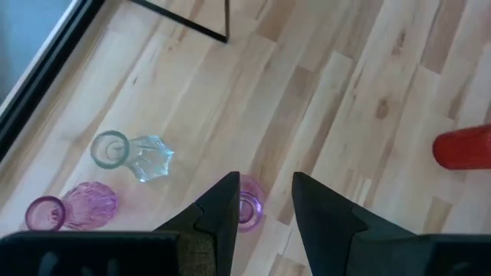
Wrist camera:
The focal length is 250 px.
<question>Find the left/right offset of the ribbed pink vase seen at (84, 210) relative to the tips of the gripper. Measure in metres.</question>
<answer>For the ribbed pink vase seen at (84, 210): 0.195 metres to the left.</answer>
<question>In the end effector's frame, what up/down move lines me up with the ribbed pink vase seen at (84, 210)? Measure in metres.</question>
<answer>The TCP, moving up or down in the gripper's frame to center on the ribbed pink vase seen at (84, 210), needs to go 0.115 metres down.</answer>
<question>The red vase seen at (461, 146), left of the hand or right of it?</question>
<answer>Looks like right.</answer>
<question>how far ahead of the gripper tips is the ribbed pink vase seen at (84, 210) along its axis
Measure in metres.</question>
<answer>About 0.139 metres, forward only.</answer>
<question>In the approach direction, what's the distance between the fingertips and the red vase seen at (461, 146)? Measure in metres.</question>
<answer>0.217 metres forward.</answer>
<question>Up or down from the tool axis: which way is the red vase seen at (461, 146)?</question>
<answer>In the tool frame, the vertical direction toward the red vase seen at (461, 146) is down.</answer>
